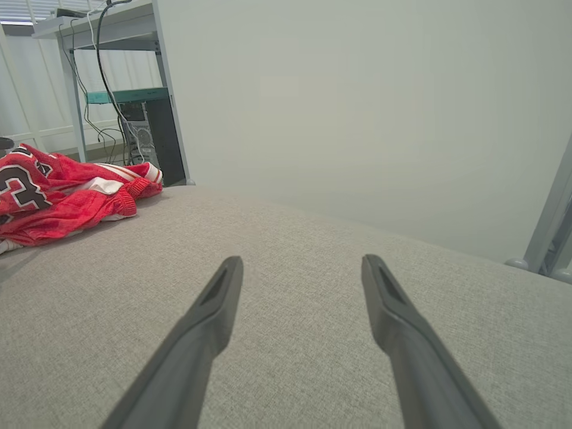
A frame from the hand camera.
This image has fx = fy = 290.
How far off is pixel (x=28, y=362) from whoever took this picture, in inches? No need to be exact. Pixel (x=28, y=362) sits about 8 in away.
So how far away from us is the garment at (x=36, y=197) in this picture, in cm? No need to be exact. It's about 34 cm away.
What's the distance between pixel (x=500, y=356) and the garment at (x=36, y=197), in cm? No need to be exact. 47 cm
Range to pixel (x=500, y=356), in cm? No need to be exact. Pixel (x=500, y=356) sits about 19 cm away.
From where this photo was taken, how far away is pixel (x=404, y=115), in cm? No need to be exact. About 55 cm from the camera.
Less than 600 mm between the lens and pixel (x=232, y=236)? yes
